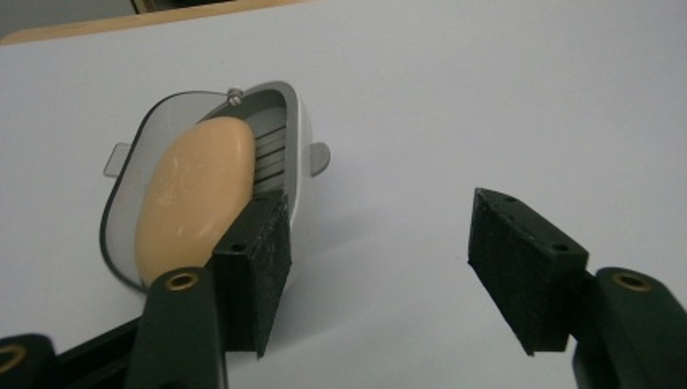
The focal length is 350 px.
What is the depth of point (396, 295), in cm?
18.3
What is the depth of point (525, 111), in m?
0.280
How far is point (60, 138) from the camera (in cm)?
24.5
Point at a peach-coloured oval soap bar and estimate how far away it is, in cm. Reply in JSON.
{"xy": [198, 192], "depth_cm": 14.9}
